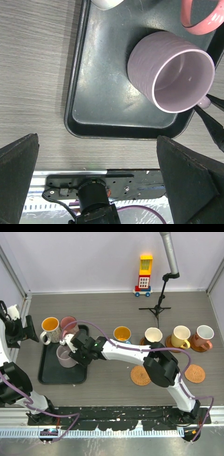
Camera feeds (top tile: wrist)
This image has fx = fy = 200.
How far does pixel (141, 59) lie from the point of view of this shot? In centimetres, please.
28.7
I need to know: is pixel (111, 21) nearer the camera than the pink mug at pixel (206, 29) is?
Nope
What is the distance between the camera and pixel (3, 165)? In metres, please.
0.093
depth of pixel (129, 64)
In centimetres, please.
31.6
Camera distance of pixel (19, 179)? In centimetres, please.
11.1
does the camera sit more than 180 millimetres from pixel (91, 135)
Yep
